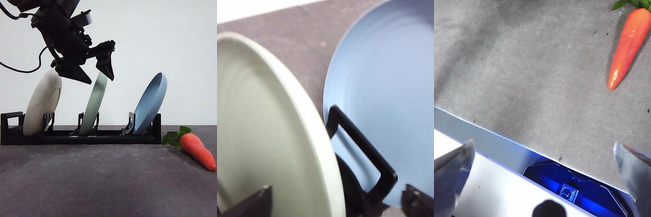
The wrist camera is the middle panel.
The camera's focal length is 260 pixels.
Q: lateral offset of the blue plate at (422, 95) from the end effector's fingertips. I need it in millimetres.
85 millimetres to the right, roughly.
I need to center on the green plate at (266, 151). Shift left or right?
The green plate at (266, 151)? left.
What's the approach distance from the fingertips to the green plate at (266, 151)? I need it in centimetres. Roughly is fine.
About 9 centimetres.
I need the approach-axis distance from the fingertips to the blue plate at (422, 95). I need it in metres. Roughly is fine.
That'd be 0.15 metres.
